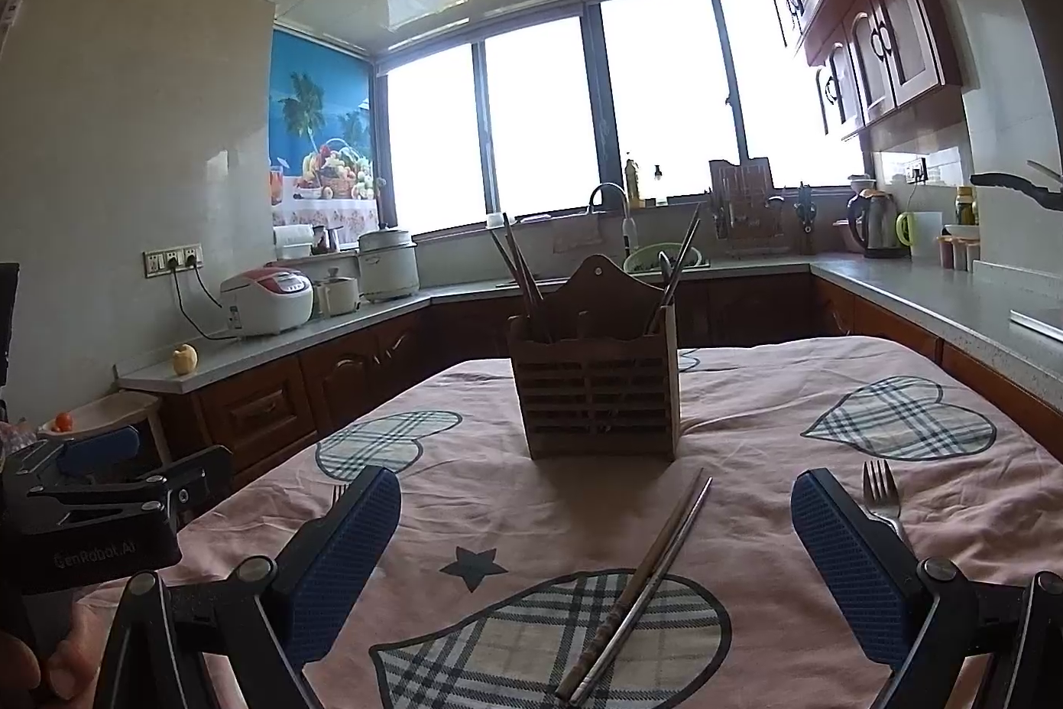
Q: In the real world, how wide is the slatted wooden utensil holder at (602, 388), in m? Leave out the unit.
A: 0.152
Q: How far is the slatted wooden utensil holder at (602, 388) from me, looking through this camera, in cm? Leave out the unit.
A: 42.0
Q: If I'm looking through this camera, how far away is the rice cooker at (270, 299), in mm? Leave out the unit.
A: 1203
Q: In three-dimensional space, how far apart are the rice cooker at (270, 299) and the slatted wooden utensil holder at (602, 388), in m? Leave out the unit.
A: 1.279
